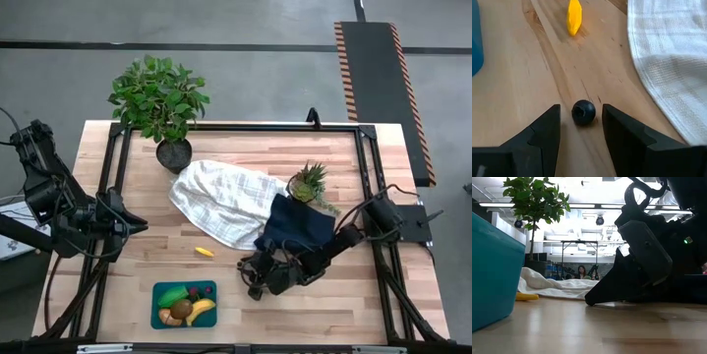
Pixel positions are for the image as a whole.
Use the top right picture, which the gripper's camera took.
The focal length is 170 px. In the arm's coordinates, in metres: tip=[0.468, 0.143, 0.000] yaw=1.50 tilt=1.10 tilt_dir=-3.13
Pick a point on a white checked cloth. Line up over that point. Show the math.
White checked cloth: pixel (680, 55)
Going straight down, the gripper lands at: (583, 110)
Offset right in the picture ≈ 0.073 m
Offset up in the picture ≈ 0.037 m
Picture right, in the arm's axes = (cos(yaw), sin(yaw)) = (cos(1.50), sin(1.50)) = (0.071, 0.997)
Picture up, in the arm's axes = (-sin(yaw), cos(yaw)) = (-0.997, 0.071)
Move = offset right * picture right + offset up * picture up = 0.073 * (0.071, 0.997) + 0.037 * (-0.997, 0.071) = (-0.032, 0.075) m
Target = tip + move = (0.468, 0.143) + (-0.032, 0.075) = (0.436, 0.218) m
Length of the move = sqrt((-0.032)^2 + 0.075^2) = 0.082 m
Lined up already (within 0.02 m)? 0.082 >= 0.02, so no
